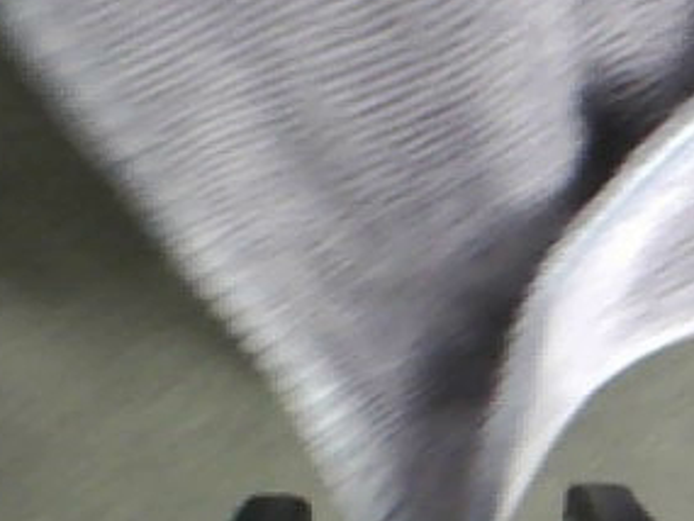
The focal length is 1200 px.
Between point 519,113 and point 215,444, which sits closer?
point 519,113

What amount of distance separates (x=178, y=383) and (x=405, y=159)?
0.140 ft

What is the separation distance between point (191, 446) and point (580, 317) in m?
0.053

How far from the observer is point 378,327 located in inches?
5.54

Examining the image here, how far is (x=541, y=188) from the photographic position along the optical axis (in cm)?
13.1

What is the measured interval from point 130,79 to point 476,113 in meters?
0.036

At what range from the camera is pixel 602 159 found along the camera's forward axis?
0.130 meters

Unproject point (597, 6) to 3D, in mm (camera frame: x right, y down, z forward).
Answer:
(25, -26, 120)

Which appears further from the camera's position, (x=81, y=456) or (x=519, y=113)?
(x=81, y=456)

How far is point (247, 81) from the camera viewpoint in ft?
0.404

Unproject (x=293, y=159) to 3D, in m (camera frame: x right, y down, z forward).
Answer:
(-0.006, -0.011, 0.128)

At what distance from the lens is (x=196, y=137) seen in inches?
5.00

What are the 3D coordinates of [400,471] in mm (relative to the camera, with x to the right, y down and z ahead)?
(7, 26, 149)

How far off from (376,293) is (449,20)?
0.034 meters

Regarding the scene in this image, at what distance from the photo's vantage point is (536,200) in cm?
13.2

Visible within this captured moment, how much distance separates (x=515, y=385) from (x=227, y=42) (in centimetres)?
5.3

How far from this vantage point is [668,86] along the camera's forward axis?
0.125 m

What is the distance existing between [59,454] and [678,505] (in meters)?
0.084

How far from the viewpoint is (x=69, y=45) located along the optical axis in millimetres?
121

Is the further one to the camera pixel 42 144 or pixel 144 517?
pixel 144 517

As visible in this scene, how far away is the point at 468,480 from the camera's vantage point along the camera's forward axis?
15.0 cm
